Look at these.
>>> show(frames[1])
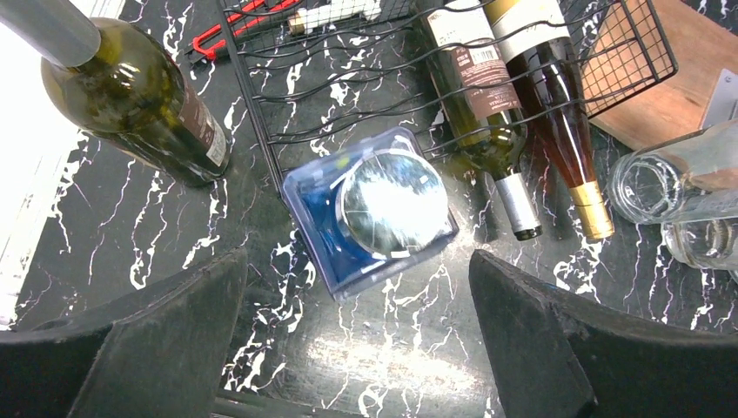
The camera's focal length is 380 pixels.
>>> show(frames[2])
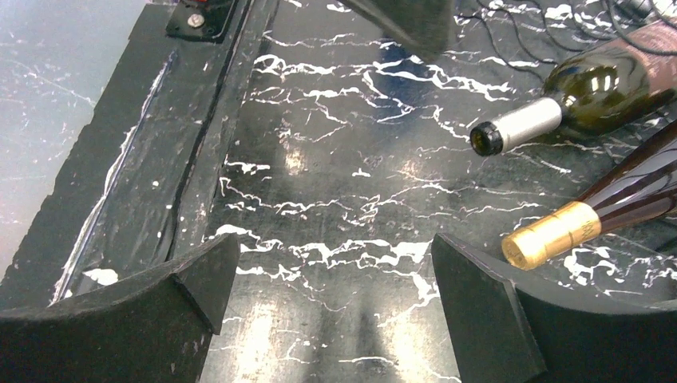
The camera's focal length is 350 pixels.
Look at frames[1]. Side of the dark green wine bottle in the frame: left.
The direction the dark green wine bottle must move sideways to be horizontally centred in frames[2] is left.
